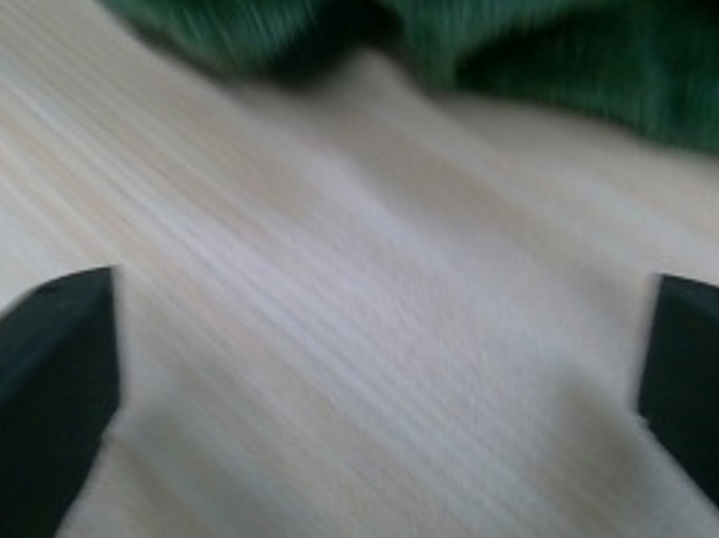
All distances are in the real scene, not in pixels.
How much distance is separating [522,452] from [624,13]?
3.34 inches

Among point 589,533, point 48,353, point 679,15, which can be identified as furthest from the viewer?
point 679,15

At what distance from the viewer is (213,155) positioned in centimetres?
12.8

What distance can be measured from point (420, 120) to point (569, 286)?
46 millimetres

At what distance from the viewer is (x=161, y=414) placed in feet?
0.341

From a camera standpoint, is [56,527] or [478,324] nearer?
[56,527]

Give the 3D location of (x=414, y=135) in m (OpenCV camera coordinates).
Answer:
(0.011, -0.028, 0.134)

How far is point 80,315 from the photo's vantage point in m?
0.071

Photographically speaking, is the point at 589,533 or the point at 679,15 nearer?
the point at 589,533

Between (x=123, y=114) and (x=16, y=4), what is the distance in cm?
4.6

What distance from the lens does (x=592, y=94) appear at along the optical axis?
0.439 feet

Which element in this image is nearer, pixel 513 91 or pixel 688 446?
pixel 688 446

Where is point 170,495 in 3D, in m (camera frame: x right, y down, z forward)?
(-0.030, 0.036, 0.098)

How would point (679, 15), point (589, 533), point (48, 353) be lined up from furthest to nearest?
1. point (679, 15)
2. point (589, 533)
3. point (48, 353)

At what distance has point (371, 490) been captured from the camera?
0.333 feet

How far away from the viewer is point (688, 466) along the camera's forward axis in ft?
0.272

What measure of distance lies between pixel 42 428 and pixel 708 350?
7.5 centimetres

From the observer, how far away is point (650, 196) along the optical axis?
13.1 cm

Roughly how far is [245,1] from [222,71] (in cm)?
2.2

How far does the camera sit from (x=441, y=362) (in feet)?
0.367

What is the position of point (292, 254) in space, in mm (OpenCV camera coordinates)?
(-13, -3, 119)

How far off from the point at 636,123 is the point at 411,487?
0.089 meters

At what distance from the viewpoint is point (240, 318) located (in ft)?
0.369
